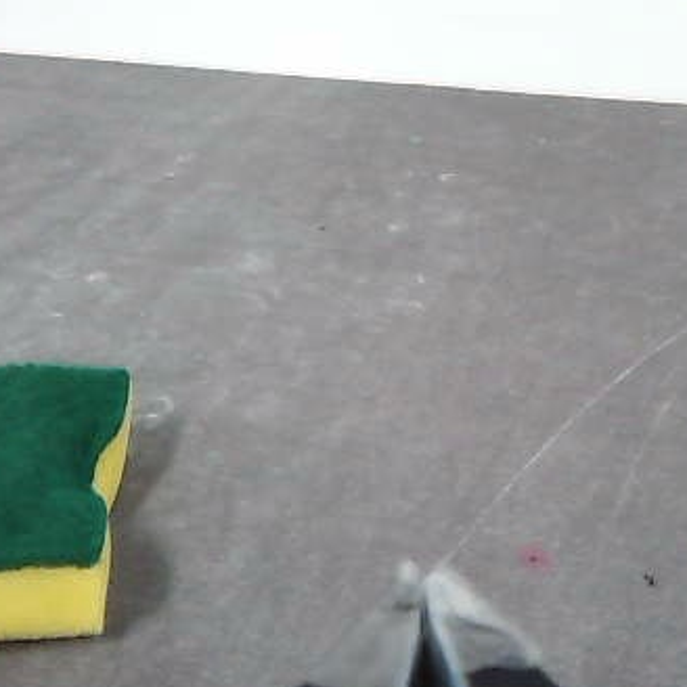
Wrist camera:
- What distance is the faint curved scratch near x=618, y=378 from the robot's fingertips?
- 28.0 centimeters
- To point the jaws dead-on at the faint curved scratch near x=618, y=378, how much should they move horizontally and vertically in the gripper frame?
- 8.3 centimeters to the right and 5.7 centimeters down
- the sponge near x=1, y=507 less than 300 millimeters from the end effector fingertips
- yep
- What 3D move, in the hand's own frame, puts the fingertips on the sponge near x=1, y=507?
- 11.9 centimeters to the left, 4.9 centimeters down and 12.4 centimeters forward
